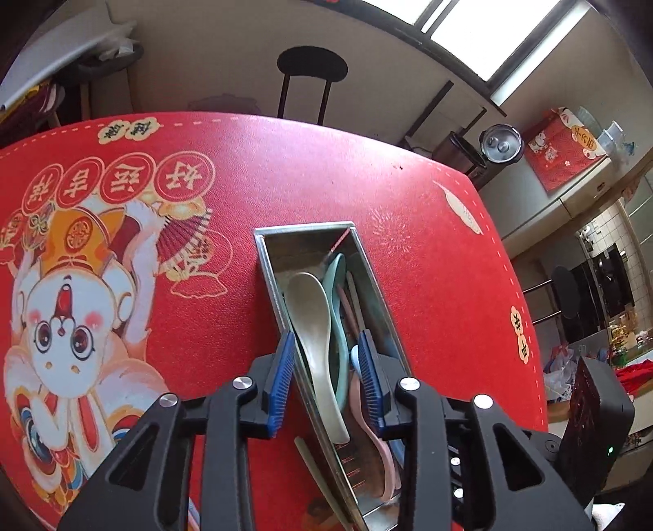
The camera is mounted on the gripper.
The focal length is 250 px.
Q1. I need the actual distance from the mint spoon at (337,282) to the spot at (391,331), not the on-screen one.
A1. 65 mm

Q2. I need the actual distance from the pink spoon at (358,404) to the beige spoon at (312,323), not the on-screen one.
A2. 78 mm

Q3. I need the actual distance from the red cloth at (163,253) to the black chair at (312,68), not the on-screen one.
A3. 754 mm

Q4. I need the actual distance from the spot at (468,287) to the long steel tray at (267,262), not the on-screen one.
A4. 307 mm

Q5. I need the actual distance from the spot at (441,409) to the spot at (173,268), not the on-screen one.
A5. 217 mm

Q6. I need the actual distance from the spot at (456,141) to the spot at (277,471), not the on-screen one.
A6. 1360 mm

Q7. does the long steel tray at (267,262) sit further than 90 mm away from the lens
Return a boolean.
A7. True

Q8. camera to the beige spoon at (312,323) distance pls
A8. 206 mm

